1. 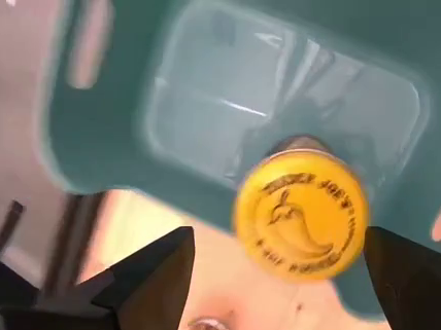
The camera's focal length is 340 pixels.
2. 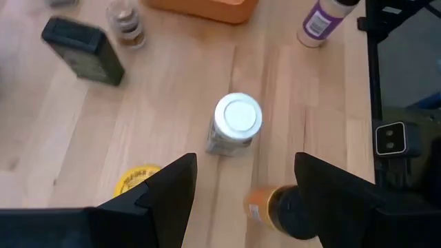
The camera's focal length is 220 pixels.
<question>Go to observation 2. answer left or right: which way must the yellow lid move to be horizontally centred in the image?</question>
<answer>right</answer>
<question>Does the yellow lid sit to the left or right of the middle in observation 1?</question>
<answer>right</answer>
